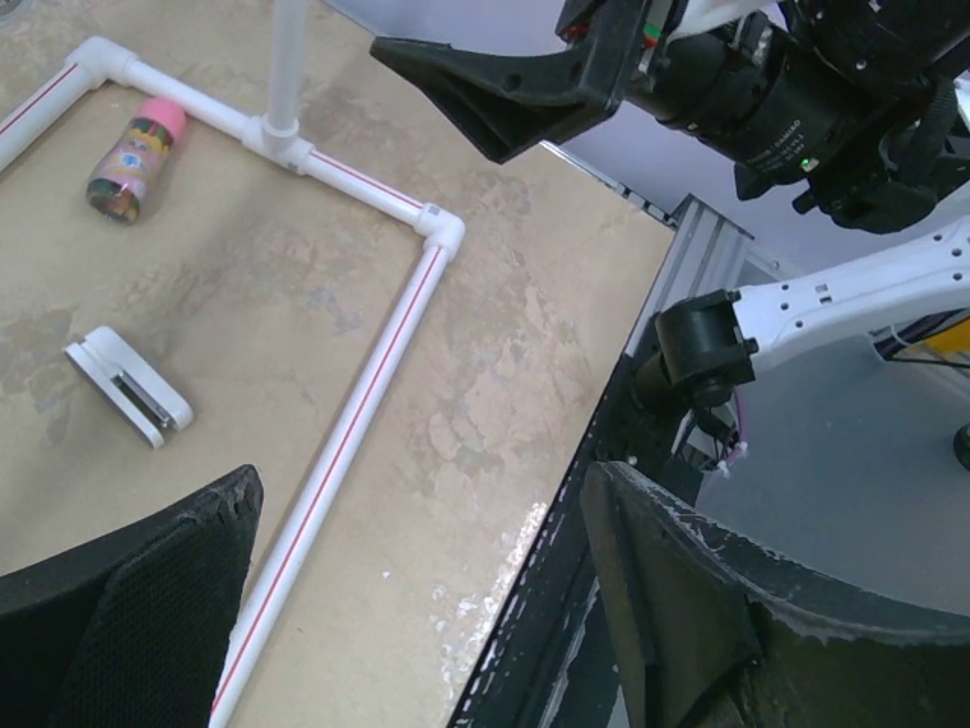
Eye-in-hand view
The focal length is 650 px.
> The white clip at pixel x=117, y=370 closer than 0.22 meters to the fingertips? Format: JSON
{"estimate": false}
